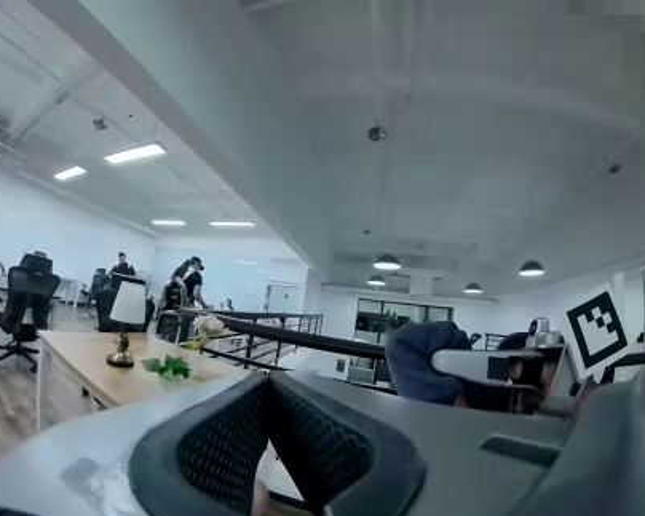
Input: Please tell me the depth of pixel (x=63, y=152) as seen from the camera.
Output: about 2.91 meters
Input: Next, the distance between pixel (x=447, y=224) and pixel (x=399, y=299).
Output: about 2.24 meters
Input: What's the depth to pixel (x=423, y=144)?
Output: about 3.28 meters
Input: Between pixel (x=470, y=377) and pixel (x=454, y=107), what's the distance?
Output: about 3.35 meters
Input: What's the z-distance of pixel (x=447, y=224) from the camera?
Output: about 5.53 meters
